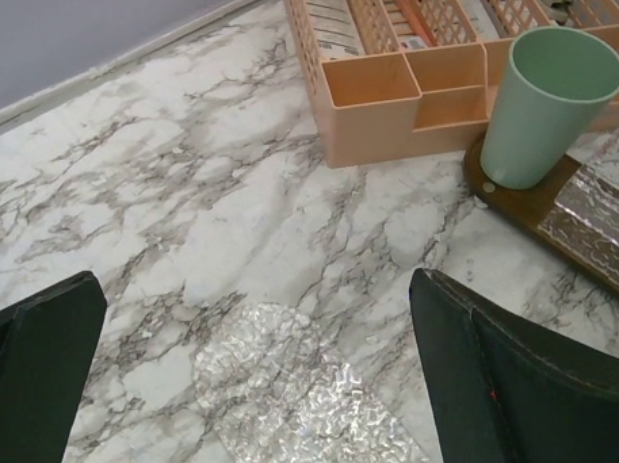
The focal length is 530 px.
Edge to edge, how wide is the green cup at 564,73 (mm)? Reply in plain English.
To fit around the green cup at 564,73, the fingers should spread 79 mm.
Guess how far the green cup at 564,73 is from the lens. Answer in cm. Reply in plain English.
The green cup at 564,73 has a depth from the camera of 45.2 cm.
